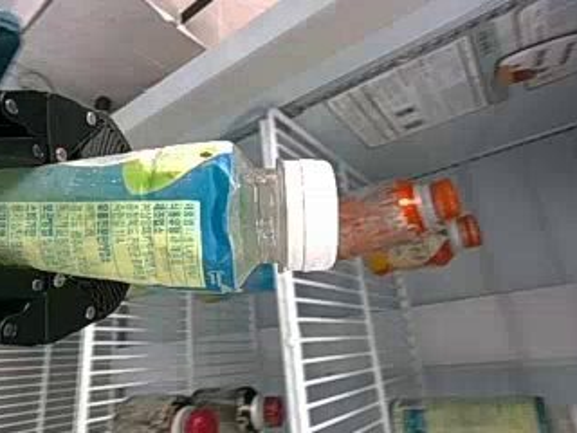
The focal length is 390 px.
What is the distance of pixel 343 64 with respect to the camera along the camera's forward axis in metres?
0.365

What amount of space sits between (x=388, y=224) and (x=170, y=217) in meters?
0.281

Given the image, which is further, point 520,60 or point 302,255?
point 520,60

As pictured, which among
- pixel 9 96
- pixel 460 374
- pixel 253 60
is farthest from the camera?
pixel 460 374

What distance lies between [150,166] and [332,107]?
0.332 meters

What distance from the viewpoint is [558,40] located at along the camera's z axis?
36.1 centimetres

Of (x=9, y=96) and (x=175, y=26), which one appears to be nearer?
(x=9, y=96)

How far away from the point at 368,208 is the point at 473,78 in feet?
0.572

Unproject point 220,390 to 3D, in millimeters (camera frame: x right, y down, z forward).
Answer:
(-94, 240, 535)

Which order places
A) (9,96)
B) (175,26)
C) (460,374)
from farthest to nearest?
(175,26) → (460,374) → (9,96)

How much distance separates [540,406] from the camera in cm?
36.9

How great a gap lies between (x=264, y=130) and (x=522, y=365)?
441mm

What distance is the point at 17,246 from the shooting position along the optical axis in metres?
0.121

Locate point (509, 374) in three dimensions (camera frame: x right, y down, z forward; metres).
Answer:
(0.284, 0.204, 0.523)

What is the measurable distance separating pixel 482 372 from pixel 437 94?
369 mm

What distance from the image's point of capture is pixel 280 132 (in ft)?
1.321

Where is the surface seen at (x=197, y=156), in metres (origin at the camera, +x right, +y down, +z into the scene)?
(-0.029, -0.020, 0.125)

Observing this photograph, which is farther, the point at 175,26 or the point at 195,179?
the point at 175,26

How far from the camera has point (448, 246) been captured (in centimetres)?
45.7

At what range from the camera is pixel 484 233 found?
579mm

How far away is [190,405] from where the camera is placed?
429 millimetres

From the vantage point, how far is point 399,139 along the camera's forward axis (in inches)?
20.04

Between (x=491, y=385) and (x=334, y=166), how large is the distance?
353 millimetres
